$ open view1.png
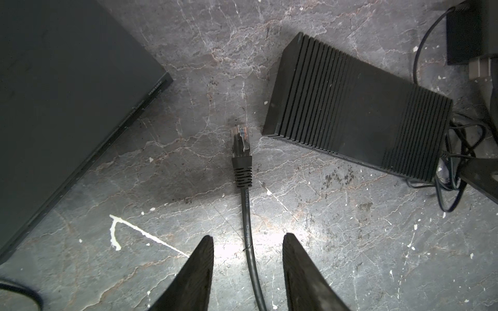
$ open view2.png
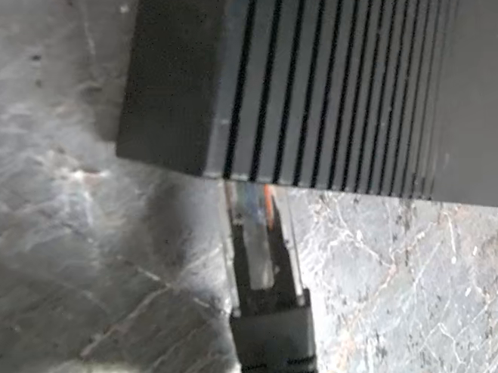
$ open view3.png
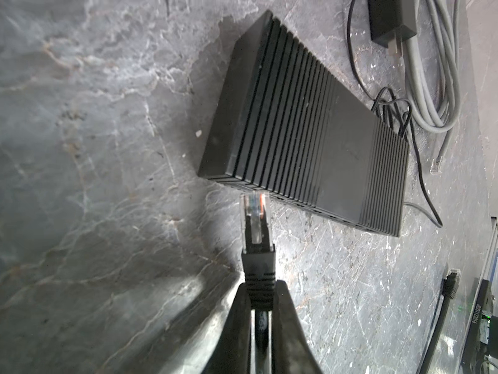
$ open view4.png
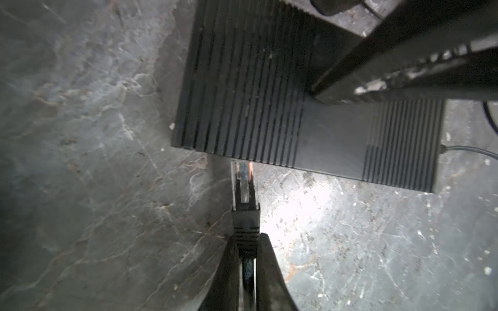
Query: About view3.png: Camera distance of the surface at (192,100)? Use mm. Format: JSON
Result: {"answer_mm": 95}
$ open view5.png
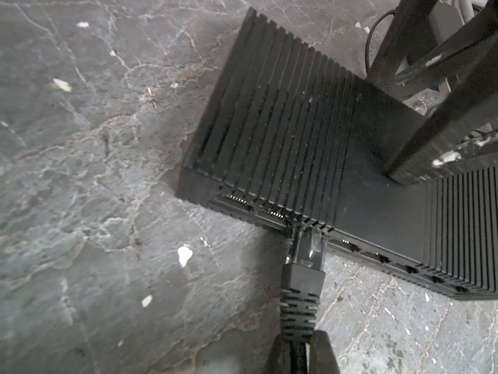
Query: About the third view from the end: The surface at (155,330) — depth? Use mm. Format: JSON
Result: {"answer_mm": 88}
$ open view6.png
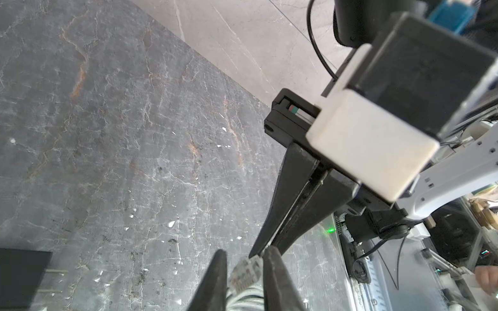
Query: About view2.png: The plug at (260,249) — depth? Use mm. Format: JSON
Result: {"answer_mm": 82}
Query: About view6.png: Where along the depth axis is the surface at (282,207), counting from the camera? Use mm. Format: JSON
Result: {"answer_mm": 140}
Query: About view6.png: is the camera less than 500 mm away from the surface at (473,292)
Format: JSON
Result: {"answer": false}
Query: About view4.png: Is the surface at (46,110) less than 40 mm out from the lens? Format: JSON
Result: {"answer": false}
